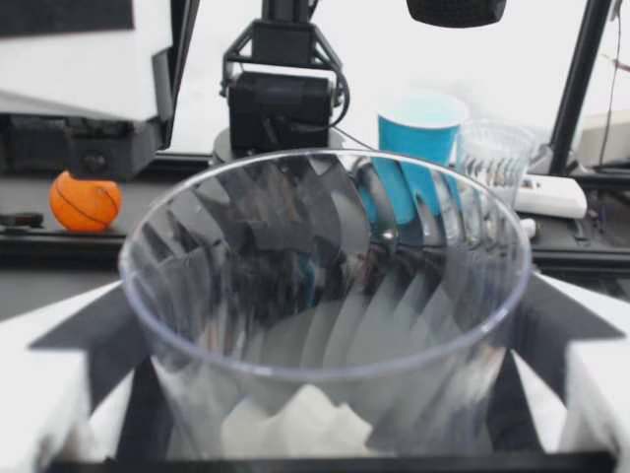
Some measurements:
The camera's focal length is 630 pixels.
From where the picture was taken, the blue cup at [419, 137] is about twenty-three inches away.
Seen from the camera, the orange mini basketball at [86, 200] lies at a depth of twenty-three inches.
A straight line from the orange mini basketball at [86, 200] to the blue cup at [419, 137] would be twelve inches long.
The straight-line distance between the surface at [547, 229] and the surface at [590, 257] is three inches.
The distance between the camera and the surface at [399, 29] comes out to thirty-one inches.
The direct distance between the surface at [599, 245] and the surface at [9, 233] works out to twenty-two inches.
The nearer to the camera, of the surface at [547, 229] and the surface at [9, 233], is the surface at [9, 233].
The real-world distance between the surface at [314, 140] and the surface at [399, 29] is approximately thirteen inches.
